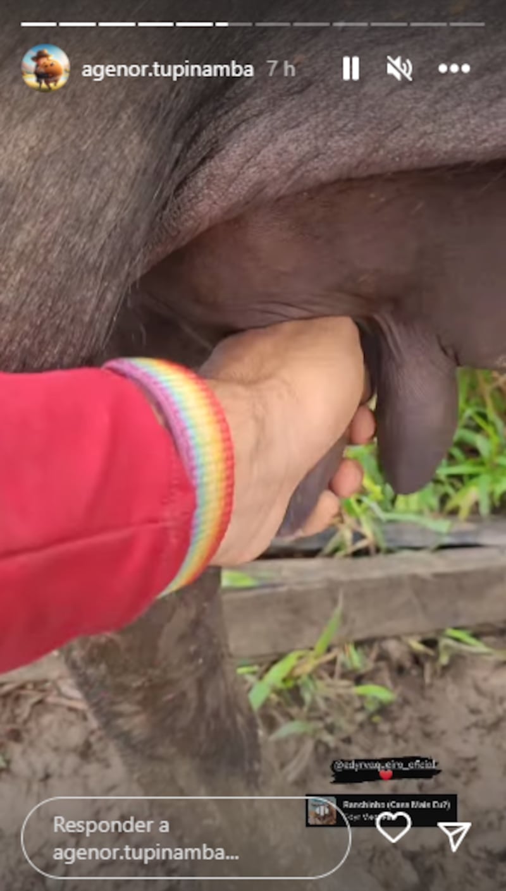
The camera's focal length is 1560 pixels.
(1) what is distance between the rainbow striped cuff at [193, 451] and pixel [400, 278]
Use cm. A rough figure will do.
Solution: 15 cm
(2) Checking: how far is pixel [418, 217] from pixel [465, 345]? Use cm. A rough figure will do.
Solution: 7 cm
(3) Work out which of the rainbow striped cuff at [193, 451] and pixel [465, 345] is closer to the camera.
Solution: the rainbow striped cuff at [193, 451]
